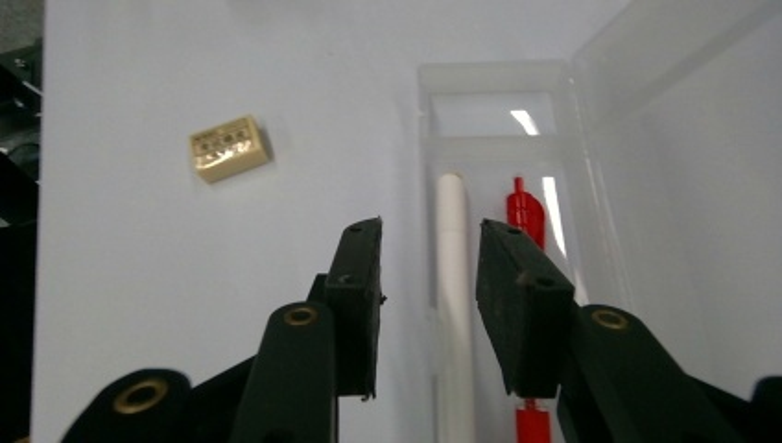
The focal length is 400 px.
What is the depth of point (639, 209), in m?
0.177
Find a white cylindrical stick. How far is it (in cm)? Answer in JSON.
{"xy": [454, 377], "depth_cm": 14.5}
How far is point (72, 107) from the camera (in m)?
0.219
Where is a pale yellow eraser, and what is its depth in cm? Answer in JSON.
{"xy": [225, 146], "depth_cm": 18.8}
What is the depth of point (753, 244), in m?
0.139
